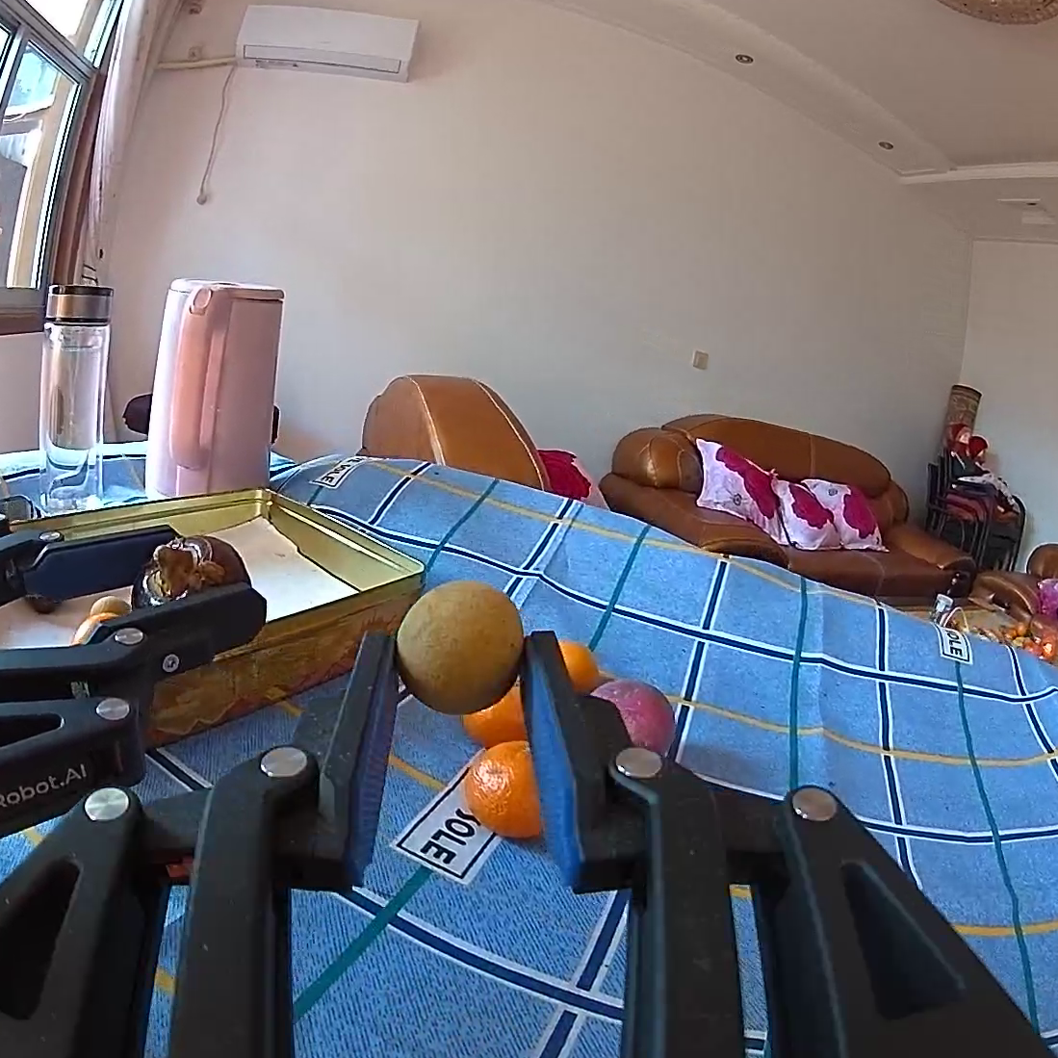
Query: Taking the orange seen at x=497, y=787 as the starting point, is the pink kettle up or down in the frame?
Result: Up.
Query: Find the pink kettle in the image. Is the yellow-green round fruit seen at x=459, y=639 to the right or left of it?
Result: Right.
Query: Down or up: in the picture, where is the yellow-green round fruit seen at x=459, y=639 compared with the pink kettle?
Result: Down.
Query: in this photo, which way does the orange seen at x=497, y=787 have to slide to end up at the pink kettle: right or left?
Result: Left.
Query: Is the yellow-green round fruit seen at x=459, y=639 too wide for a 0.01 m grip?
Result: Yep.
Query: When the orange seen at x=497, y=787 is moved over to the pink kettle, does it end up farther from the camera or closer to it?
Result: Farther.
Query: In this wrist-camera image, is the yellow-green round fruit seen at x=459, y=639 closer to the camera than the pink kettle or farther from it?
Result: Closer.
